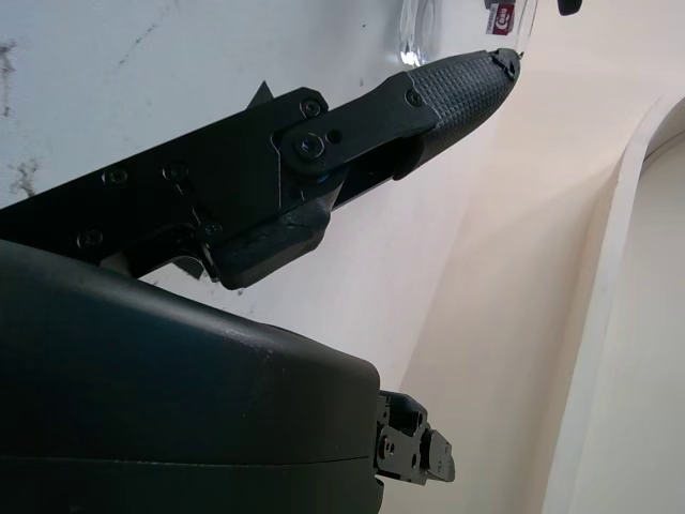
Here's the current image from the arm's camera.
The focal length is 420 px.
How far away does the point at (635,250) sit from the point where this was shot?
681 mm
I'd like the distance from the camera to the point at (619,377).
628 mm
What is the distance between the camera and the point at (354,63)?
244 mm
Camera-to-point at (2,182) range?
103 mm
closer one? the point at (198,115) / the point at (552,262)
the point at (198,115)
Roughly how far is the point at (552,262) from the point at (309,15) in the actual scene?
642 mm
